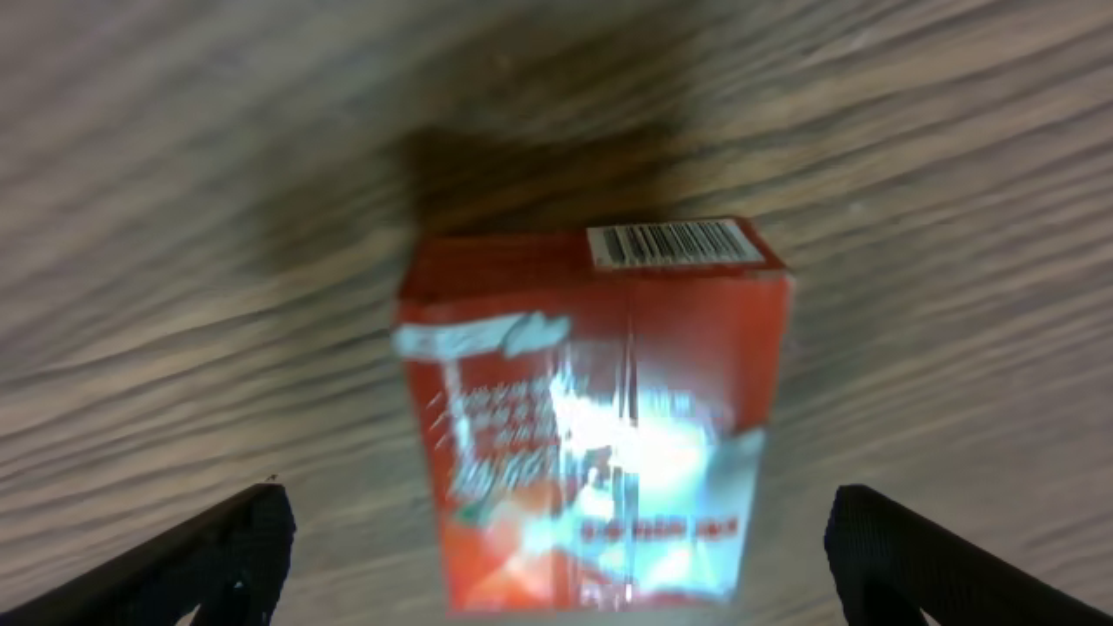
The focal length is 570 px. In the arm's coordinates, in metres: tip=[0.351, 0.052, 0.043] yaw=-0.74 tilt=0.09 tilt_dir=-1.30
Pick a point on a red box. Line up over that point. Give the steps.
Red box: at (588, 338)
Going straight down, the gripper lands at: (544, 454)
Offset right in the image: about 0.007 m
Offset up in the image: about 0.024 m
Image right, in the arm's axes = (cos(yaw), sin(yaw)) = (cos(-0.74), sin(-0.74)) = (0.738, -0.674)
Image up, in the arm's axes = (-sin(yaw), cos(yaw)) = (0.674, 0.738)
Move = offset right * image right + offset up * image up = 0.007 * (0.738, -0.674) + 0.024 * (0.674, 0.738) = (0.021, 0.013) m
Goal = tip + move = (0.351, 0.052) + (0.021, 0.013) = (0.372, 0.065) m
Distance to move = sqrt(0.021^2 + 0.013^2) = 0.025 m
Lined up before moving (within 0.02 m)? 0.025 >= 0.02, so no
